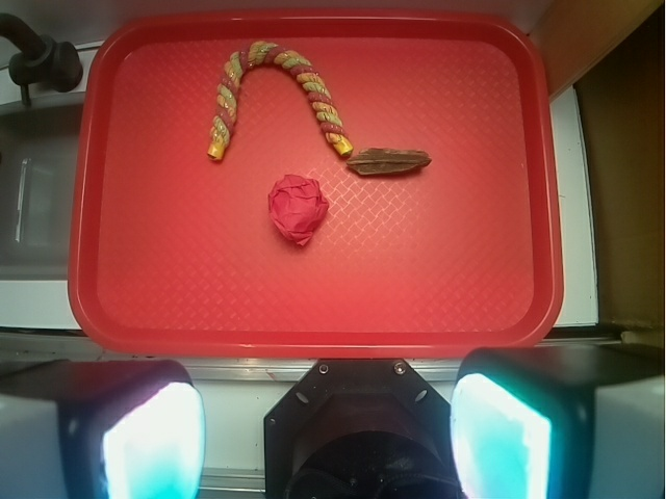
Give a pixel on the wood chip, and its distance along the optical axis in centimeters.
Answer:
(389,161), 28.6 centimeters

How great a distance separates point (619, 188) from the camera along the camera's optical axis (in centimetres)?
26.6

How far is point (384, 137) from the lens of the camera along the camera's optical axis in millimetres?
302

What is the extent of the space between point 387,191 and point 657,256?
0.213m

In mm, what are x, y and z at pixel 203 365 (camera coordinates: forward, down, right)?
(289, 94, -96)

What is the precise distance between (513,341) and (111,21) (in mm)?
467

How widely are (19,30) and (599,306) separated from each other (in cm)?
56.2

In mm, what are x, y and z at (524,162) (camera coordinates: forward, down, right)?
(299, -83, 188)

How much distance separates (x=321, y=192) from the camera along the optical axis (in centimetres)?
27.1

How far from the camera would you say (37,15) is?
0.289 m

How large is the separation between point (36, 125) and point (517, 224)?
46.2cm

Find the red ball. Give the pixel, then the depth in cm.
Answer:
(299, 208), 26.0 cm

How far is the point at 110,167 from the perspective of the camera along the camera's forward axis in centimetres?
30.3

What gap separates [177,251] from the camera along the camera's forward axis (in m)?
0.295

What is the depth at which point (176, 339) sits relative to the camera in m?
0.282

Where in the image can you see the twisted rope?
(264,52)

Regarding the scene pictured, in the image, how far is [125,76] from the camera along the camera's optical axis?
0.310m

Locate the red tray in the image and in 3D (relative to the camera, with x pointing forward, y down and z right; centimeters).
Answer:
(468, 290), at (29.0, 3.1, 13.0)
